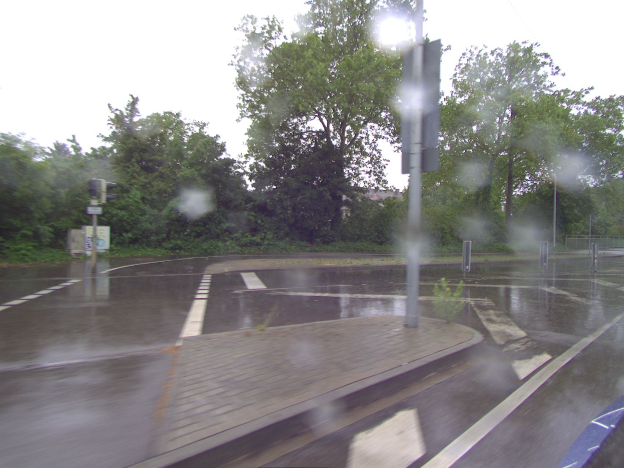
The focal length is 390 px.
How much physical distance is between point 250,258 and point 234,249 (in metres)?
3.72

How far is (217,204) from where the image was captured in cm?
2342

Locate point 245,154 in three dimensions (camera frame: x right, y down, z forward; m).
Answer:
(-4.10, -4.74, 23.79)

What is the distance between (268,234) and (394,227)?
360 inches

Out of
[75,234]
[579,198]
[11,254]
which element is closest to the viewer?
[11,254]

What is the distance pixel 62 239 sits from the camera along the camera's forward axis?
16.9 meters

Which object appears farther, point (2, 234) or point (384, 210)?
point (384, 210)

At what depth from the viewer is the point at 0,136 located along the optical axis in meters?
14.3

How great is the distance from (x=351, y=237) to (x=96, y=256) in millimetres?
14787

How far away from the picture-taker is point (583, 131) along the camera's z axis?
33041mm

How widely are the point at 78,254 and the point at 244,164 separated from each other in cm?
1184

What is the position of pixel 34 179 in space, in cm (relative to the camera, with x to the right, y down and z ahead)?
(-1063, -202, 1430)

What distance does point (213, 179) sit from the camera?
2221cm

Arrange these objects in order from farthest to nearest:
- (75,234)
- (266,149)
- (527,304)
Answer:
(266,149) → (75,234) → (527,304)

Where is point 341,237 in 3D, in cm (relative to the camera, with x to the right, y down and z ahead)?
(194, 22, 2546)

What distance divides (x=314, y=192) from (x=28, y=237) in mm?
14009

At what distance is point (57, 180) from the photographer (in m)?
16.4

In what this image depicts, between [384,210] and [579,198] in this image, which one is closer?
[384,210]

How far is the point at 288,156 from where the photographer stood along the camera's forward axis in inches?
955

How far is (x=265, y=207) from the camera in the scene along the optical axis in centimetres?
2470

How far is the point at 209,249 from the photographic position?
20439 mm

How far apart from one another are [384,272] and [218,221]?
11271mm

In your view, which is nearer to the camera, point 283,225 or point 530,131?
point 283,225
